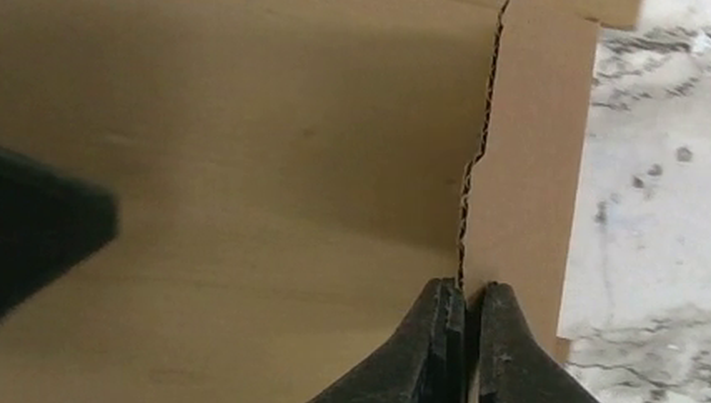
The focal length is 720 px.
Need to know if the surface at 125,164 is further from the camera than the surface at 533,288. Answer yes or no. Yes
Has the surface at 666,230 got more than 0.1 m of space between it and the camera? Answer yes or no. Yes
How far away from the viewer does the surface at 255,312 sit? Roughly 0.219 m from the viewpoint.
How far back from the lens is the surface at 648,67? The surface at 648,67 sits about 0.221 m away.
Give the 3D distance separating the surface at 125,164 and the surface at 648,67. 0.158 m or so.
